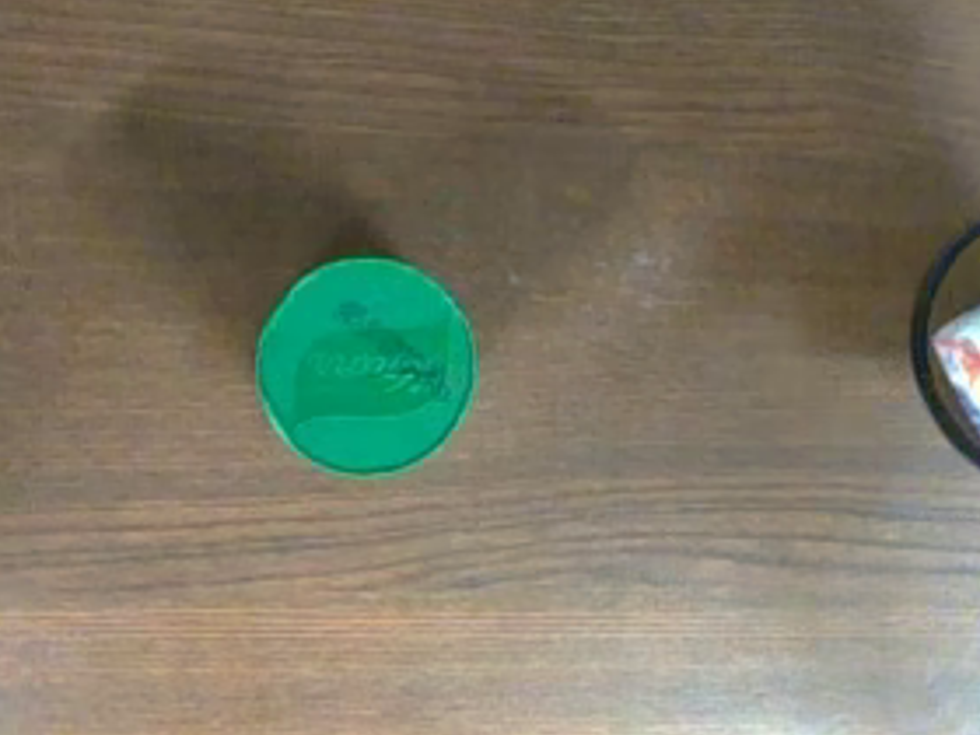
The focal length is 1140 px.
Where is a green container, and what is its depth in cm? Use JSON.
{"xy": [365, 365], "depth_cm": 34.0}
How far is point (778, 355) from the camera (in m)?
0.446
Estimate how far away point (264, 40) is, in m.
0.422
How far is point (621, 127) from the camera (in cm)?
44.0
